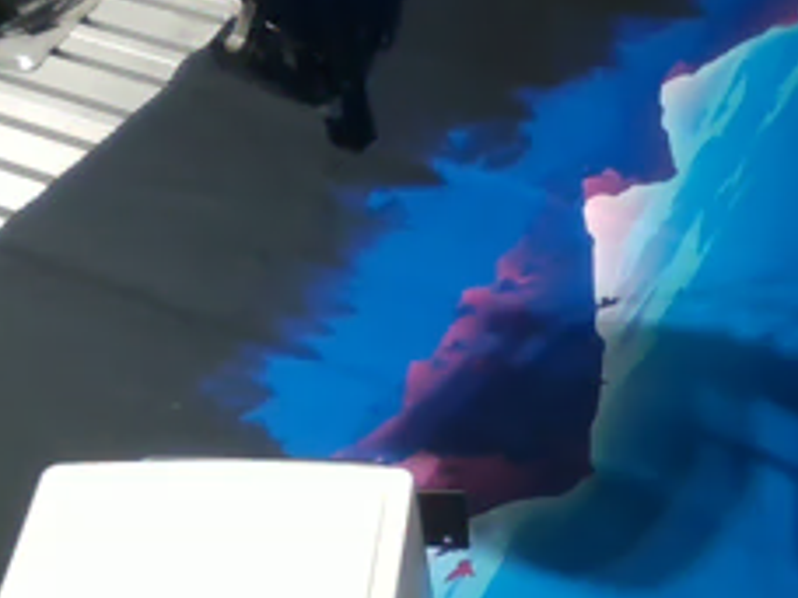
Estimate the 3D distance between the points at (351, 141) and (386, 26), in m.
0.060
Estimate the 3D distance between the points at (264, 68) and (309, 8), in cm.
3.7
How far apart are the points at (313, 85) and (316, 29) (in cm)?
2.7
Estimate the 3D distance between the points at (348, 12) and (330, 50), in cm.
2.5
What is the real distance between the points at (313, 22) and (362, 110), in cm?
7.0
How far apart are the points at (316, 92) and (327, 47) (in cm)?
2.3
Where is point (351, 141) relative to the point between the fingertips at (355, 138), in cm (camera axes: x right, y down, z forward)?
0.0, 0.5, -1.4
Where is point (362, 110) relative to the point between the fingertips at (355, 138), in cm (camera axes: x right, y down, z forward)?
0.5, -1.2, -1.3
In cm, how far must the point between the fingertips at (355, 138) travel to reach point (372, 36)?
5.8
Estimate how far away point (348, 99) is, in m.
0.804
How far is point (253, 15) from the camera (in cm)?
73.8
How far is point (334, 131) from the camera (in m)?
0.813
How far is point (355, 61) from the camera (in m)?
0.802
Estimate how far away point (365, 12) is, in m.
0.781
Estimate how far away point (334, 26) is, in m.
0.767
